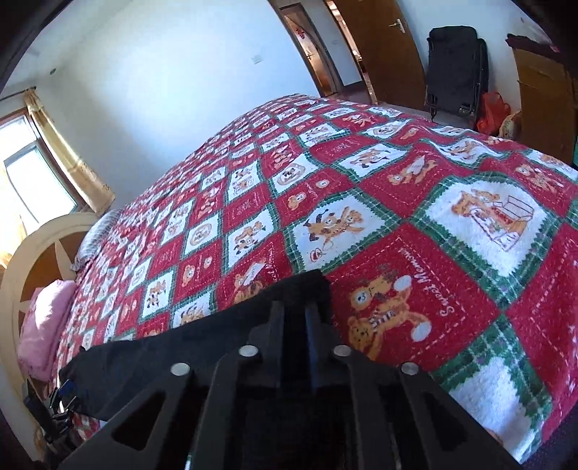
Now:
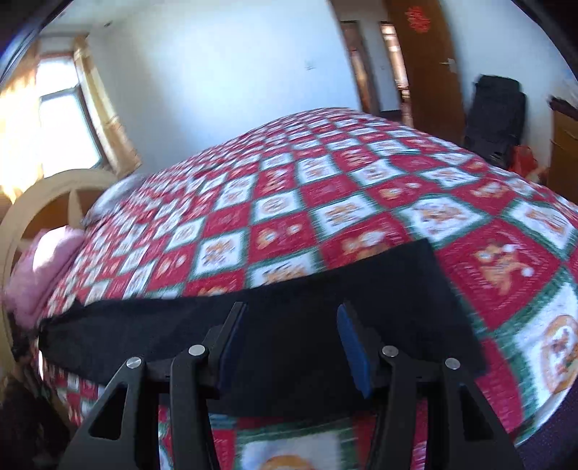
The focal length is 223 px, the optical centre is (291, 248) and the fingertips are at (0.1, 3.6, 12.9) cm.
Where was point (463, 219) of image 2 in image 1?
[357, 232]
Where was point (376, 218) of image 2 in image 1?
[268, 242]
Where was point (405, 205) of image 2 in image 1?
[301, 218]
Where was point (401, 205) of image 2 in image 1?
[298, 218]
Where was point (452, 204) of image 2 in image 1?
[355, 206]
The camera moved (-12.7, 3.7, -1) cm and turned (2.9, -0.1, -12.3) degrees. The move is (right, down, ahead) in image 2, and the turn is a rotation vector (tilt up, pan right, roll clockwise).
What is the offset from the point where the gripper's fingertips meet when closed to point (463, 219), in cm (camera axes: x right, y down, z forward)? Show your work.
Same point in image 1: (357, 232)
Lens distortion: too large to triangulate
Depth by eye: about 18.0 cm
Right of the camera: about 18.1 cm
Down from the camera: about -3.0 cm
Offset = (right, down, depth) - fingertips = (18.1, -3.0, 18.0) - (0.1, 3.6, 12.9) = (18.0, -6.6, 5.1) cm
If I closed now, would that point be between the fingertips? no
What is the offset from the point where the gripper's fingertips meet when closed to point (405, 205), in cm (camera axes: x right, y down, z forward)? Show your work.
Same point in image 1: (301, 218)
Lens distortion: too large to triangulate
Depth by eye: about 25.1 cm
Right of the camera: about 14.4 cm
Down from the camera: about -5.5 cm
Offset = (right, down, depth) - fingertips = (14.4, -5.5, 25.1) - (0.1, 3.6, 12.9) = (14.3, -9.1, 12.2) cm
If I closed now, would that point be between the fingertips? no
